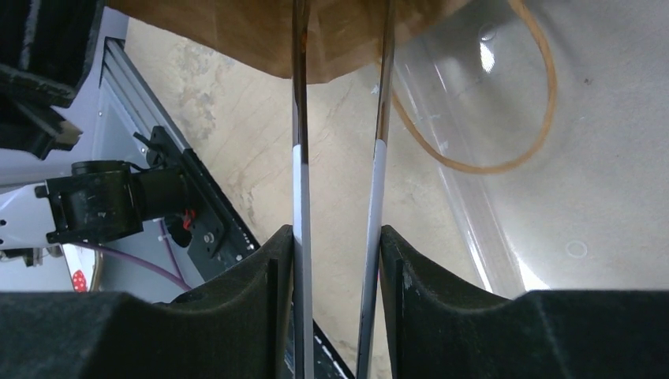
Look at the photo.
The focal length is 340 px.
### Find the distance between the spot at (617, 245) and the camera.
Approximately 19.0 centimeters.

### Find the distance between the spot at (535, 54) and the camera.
Approximately 19.8 centimeters.

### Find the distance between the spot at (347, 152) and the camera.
Approximately 29.6 centimeters.

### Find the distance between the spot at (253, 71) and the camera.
Approximately 35.0 centimeters.

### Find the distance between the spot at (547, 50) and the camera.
Approximately 19.4 centimeters.

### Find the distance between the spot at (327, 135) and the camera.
Approximately 30.6 centimeters.

